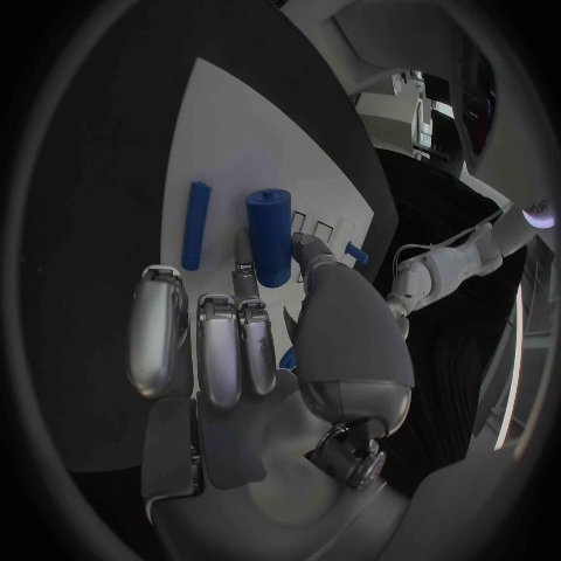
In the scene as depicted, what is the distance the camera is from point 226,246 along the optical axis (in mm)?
134

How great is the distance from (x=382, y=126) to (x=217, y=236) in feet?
5.253

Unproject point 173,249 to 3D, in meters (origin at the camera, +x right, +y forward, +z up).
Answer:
(-0.079, 0.106, 0.019)

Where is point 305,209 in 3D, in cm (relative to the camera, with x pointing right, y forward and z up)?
(3.5, 17.6, 6.6)

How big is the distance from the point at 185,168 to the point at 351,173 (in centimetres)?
22.3

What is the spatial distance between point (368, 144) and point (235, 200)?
0.825 ft

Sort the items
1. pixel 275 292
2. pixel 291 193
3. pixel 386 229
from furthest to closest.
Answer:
pixel 386 229 → pixel 275 292 → pixel 291 193

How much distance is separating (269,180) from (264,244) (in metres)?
0.053

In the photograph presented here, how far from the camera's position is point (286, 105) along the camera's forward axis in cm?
10.8

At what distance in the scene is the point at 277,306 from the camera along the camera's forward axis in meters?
0.222

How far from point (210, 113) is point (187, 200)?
0.053 meters

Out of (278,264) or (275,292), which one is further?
(275,292)

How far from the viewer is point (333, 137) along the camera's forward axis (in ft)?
0.511

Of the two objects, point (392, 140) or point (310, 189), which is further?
point (392, 140)

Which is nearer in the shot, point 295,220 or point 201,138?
point 201,138

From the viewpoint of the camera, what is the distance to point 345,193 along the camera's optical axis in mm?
213

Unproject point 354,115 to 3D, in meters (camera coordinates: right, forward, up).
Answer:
(0.112, 0.161, 0.188)

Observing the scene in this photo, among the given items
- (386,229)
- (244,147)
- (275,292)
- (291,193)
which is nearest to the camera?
(244,147)

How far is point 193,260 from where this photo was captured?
0.345 ft

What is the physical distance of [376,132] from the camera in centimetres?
99.3

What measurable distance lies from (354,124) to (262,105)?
0.518 feet

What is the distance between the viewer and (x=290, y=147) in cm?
13.0

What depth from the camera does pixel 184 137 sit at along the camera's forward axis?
77 mm
